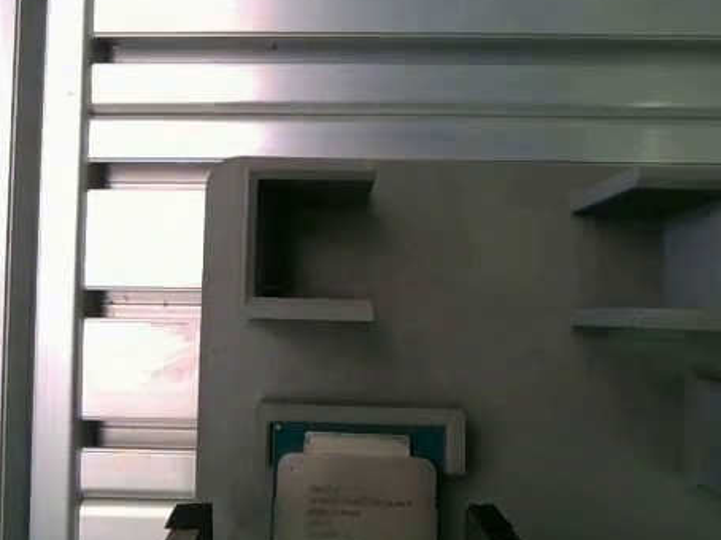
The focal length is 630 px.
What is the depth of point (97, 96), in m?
0.198
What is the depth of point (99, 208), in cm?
19.6
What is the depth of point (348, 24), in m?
0.196
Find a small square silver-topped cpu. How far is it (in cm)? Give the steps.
Pixel: (354, 537)
Endpoints: (273, 525), (435, 525)
Apparent span = 435 - 273 = 162 px
True span ≈ 4.3 cm
Distance = focal length * true span / apparent span = 630 * 4.3 / 162 = 16.7 cm
